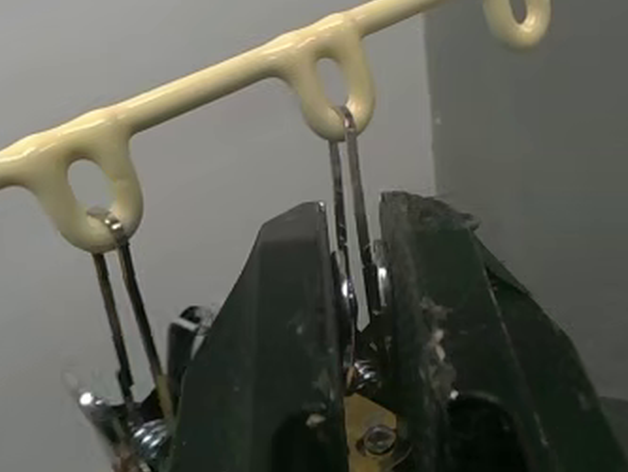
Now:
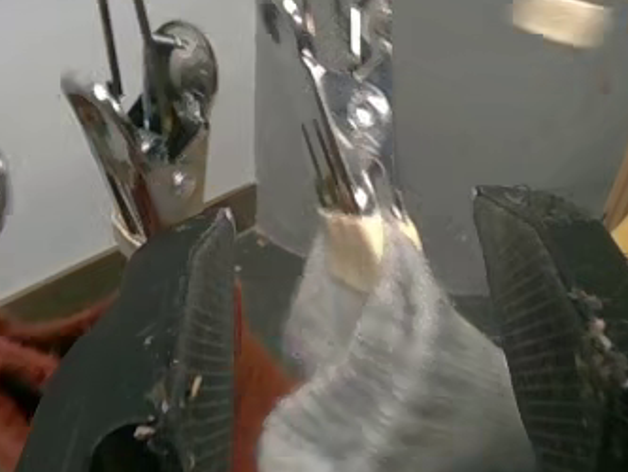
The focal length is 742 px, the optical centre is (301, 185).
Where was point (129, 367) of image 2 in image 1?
on the gripper
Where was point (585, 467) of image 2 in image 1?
on the gripper
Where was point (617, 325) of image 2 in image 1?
on the gripper
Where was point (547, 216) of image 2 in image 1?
on the gripper
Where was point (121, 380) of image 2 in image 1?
on the gripper
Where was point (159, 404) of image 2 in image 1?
on the gripper
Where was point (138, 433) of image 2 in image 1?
on the gripper
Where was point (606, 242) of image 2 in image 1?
on the gripper
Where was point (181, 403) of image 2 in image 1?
on the gripper
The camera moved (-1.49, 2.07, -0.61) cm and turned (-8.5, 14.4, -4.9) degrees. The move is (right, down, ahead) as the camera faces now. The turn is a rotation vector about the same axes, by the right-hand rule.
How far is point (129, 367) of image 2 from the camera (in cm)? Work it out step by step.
In image 1: it moves with the camera, so can't triangulate
Estimated depth ≈ 7.0 cm
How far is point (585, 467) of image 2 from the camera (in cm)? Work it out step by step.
In image 1: it moves with the camera, so can't triangulate
Estimated depth ≈ 7.1 cm
